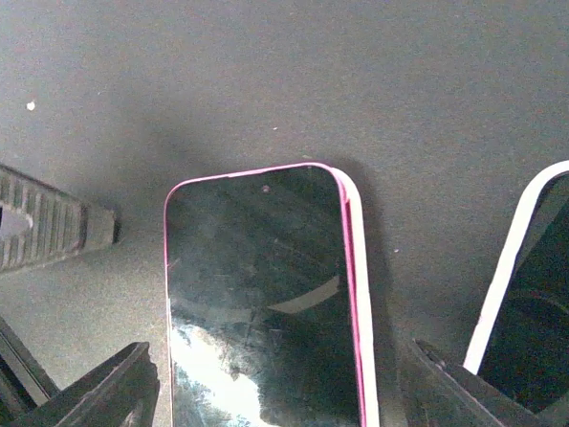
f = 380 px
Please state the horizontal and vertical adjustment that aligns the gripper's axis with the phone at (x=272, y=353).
It's 0.1 cm left and 2.1 cm down in the gripper's frame.

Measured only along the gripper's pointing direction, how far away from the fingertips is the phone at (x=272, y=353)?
It's 2.4 cm.

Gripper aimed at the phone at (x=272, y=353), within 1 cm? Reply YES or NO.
NO

